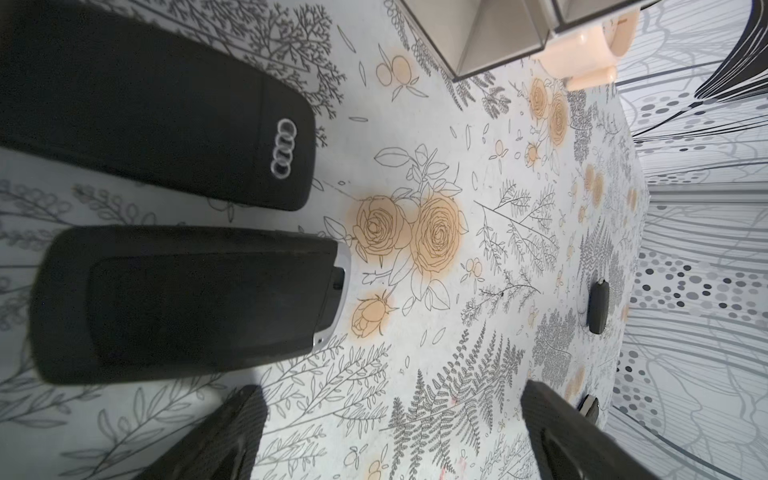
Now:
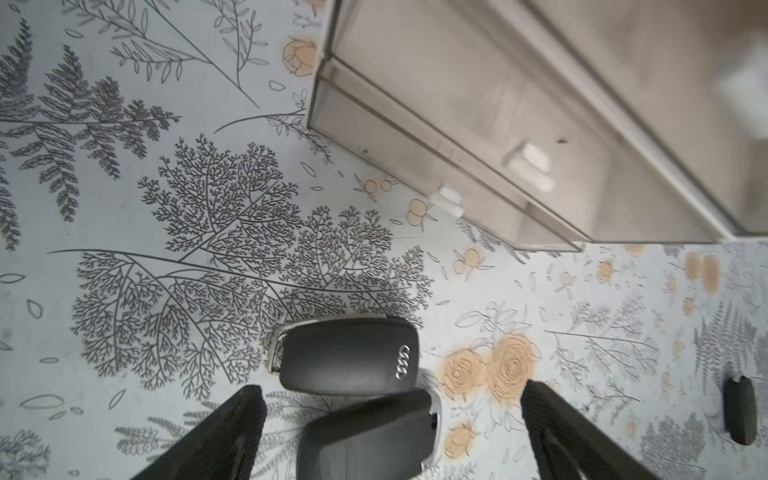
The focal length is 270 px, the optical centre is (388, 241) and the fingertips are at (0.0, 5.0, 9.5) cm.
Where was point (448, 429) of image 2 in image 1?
[358, 300]
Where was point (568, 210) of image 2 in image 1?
out of view
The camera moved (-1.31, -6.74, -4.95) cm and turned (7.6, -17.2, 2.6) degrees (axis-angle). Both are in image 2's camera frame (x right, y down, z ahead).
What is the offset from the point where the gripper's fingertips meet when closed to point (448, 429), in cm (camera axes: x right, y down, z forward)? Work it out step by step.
Match in image 1: (358, 300)
Lens distortion: small, but non-square pixels can throw off triangulation
Depth: about 16.5 cm
Right of the camera: about 3.7 cm
Down from the camera: about 10.8 cm
From the fingertips = (right, down, depth) - fingertips = (3.7, 10.8, 16.5) - (0.0, 5.0, 9.5) = (3.7, 5.8, 7.0) cm
Between the fingers? no
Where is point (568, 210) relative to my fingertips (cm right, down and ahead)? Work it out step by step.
Match in image 1: out of view, so can't triangulate
Depth: about 11.9 cm
Right of the camera = (x - centre x) * depth / focal length = (568 - 388) * 11.9 / 270 = 7.9 cm
Down from the camera = (y - centre y) * depth / focal length = (210 - 241) * 11.9 / 270 = -1.4 cm
From the fingertips = (right, down, depth) - fingertips = (7.9, -1.4, 11.9) - (0.0, 5.0, 9.5) = (7.9, -6.4, 2.4) cm
Between the fingers? no
